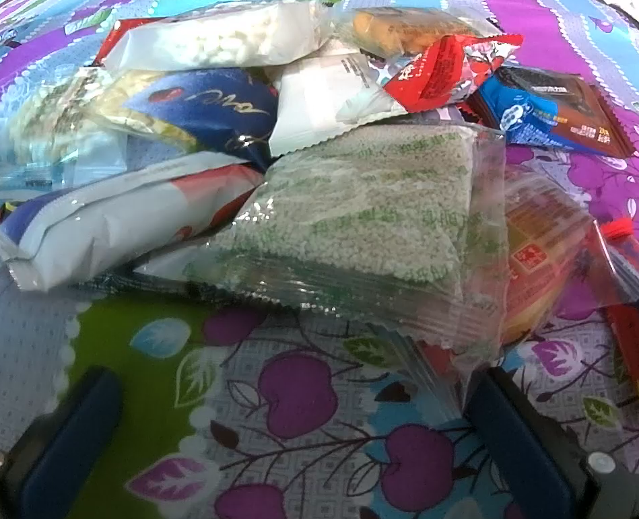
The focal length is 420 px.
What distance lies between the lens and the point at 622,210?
0.146m

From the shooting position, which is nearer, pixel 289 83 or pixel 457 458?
pixel 457 458

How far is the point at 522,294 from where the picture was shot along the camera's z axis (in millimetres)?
100

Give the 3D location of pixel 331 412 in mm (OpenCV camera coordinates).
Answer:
(3, 38, 97)

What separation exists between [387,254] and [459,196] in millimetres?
29

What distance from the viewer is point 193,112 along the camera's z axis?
0.146m

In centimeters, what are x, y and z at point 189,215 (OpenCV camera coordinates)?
(-3.8, -1.3, 11.7)

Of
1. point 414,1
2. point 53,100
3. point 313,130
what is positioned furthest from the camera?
point 414,1

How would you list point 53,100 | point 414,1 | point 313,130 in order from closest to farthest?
point 313,130 < point 53,100 < point 414,1

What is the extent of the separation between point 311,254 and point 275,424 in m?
0.042

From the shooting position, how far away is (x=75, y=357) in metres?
0.105

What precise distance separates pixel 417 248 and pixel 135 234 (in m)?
0.076

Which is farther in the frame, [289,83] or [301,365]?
[289,83]

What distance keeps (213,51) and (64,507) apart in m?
0.165

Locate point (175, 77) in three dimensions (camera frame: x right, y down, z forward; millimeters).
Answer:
(-60, -77, 154)

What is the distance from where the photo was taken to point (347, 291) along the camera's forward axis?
0.303 ft

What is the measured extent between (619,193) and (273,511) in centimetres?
18.8

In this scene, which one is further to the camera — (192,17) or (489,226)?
(192,17)

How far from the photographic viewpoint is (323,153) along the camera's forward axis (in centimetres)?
13.1

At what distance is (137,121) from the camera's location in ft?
0.502

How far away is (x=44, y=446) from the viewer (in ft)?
0.207

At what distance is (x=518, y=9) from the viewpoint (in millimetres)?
321
